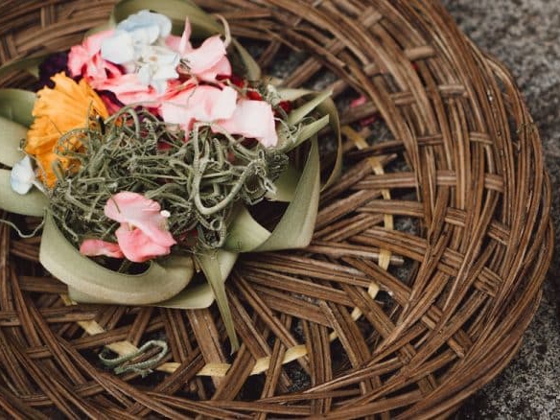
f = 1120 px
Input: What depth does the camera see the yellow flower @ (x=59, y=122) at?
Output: 37.5 centimetres
